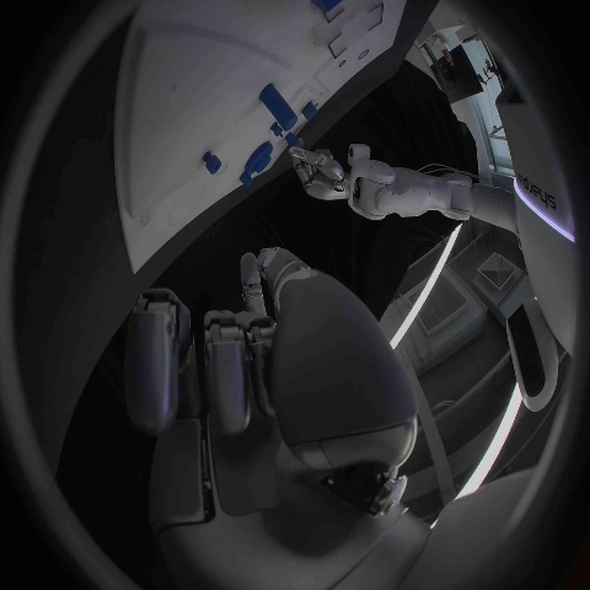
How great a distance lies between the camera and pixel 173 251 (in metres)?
0.260

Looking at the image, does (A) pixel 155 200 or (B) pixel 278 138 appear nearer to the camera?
(A) pixel 155 200

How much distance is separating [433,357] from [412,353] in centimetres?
28.2

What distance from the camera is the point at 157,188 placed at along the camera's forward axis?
9.1 cm

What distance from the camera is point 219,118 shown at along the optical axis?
0.092 m

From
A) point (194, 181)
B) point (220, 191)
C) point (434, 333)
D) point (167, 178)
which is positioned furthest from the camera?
point (434, 333)

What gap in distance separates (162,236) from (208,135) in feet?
0.452

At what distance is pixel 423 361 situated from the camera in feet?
5.232

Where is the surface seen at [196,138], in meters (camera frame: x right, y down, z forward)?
(-0.071, -0.093, 0.089)

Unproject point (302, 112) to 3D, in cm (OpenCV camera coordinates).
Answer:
(2.0, -24.6, 21.4)

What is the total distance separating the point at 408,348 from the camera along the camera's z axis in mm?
1736

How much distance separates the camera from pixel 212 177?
188 millimetres

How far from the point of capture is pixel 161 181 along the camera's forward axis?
0.090 m

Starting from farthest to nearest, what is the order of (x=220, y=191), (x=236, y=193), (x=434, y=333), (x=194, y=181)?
1. (x=434, y=333)
2. (x=236, y=193)
3. (x=220, y=191)
4. (x=194, y=181)

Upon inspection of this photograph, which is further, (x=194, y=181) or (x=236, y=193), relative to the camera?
(x=236, y=193)

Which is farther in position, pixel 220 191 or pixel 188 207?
pixel 220 191

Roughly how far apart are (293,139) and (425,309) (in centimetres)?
228.3

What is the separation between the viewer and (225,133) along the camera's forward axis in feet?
0.376

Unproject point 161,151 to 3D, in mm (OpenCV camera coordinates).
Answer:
(-82, -72, 70)

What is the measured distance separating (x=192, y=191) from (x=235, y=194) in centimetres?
20.0

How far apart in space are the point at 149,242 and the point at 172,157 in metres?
0.115

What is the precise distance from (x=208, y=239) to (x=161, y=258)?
0.157m

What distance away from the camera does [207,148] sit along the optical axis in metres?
0.110
